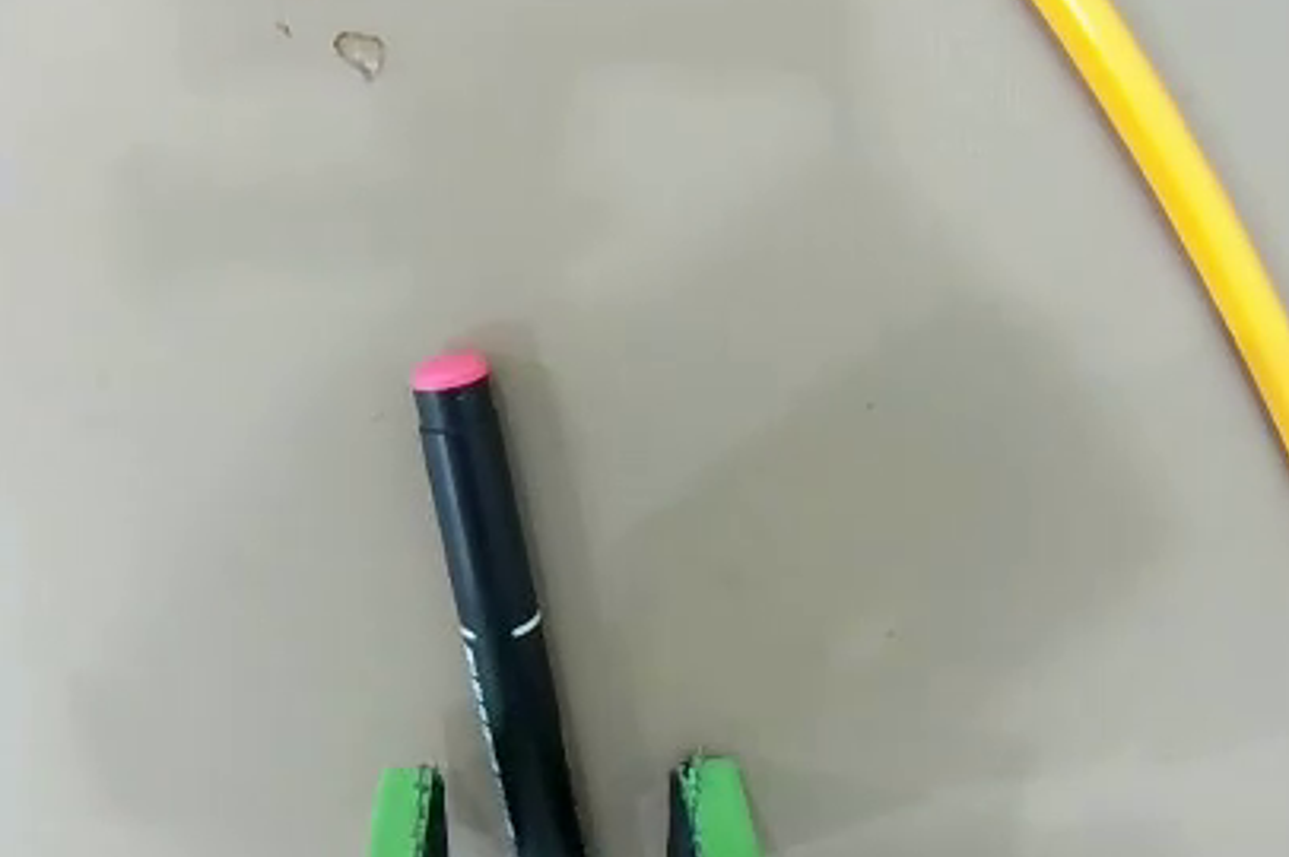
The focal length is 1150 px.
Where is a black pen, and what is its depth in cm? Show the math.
Position in the image: (477, 512)
Endpoints: (486, 747), (561, 732)
Span in pixels = sqrt((561 - 486)^2 + (747 - 732)^2) = 76 px
True span: about 1.0 cm
Distance from the camera = focal length * true span / span in pixels = 1150 * 1.0 / 76 = 15.1 cm
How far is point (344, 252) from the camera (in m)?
0.134
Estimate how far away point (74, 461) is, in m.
0.153
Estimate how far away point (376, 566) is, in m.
0.151
